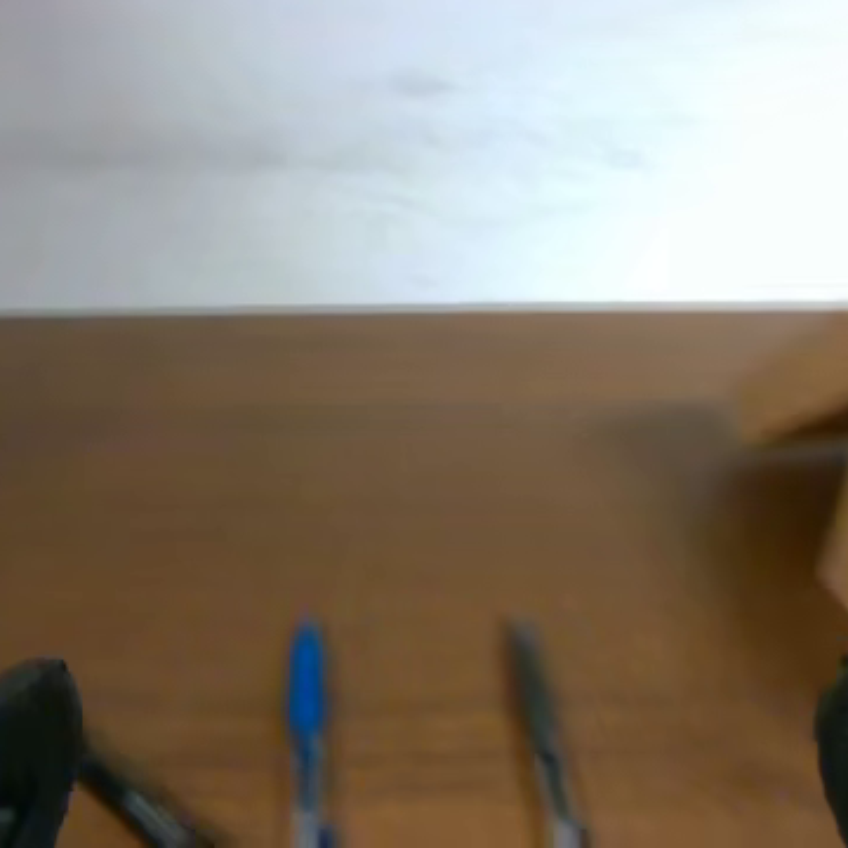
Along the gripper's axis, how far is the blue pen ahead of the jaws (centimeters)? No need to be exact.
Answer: ~15 centimetres
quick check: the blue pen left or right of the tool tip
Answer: left
